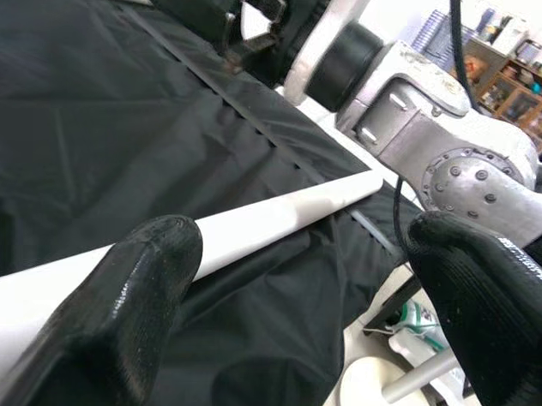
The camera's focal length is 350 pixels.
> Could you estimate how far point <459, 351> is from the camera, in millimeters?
~77 millimeters
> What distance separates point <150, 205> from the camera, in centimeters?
~27.6 centimeters
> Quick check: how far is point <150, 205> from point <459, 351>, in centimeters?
~24.3 centimeters
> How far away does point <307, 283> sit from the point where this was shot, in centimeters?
~27.0 centimeters
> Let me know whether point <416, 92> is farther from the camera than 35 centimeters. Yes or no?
No
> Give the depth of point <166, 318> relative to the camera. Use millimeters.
~80 millimeters
